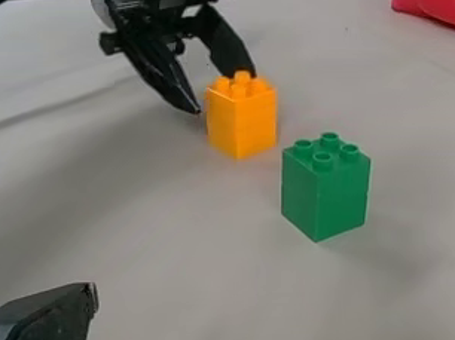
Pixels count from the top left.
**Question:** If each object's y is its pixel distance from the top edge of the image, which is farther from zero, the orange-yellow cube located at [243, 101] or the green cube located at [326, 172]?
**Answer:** the green cube

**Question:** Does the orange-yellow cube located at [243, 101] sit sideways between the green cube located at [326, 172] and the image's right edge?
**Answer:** no

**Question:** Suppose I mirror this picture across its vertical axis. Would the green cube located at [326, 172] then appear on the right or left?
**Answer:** left

